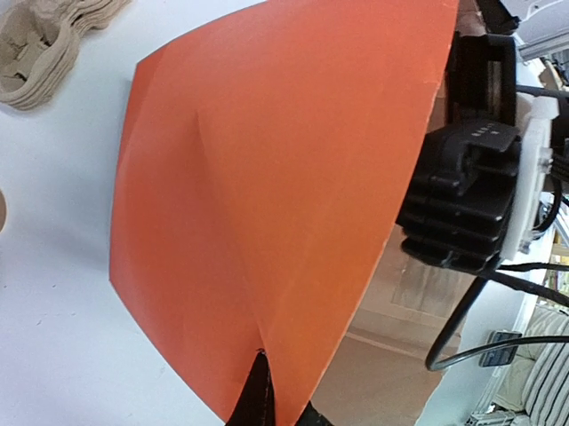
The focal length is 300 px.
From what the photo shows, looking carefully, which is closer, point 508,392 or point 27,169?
point 27,169

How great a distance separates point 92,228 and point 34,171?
9.9cm

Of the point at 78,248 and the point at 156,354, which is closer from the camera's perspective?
the point at 78,248

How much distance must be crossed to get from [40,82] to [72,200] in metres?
0.131

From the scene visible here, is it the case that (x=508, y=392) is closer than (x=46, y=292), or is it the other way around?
(x=46, y=292)

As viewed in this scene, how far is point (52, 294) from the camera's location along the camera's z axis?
27.1 cm

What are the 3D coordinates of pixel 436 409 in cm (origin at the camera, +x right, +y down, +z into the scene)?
(31.5, 39.5, 44.2)

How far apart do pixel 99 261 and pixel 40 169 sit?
0.410 feet

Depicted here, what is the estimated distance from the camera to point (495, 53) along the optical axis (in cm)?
10.0

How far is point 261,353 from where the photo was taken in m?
0.086

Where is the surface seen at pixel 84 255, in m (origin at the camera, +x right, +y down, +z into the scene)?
(-0.210, 0.052, 0.283)

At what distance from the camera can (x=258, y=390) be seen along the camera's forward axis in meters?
0.068

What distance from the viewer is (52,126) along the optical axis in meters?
0.267

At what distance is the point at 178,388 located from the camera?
31.5 centimetres

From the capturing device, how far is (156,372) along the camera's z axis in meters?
0.307

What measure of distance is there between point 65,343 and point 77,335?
0.023 meters

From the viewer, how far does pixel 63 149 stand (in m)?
0.273
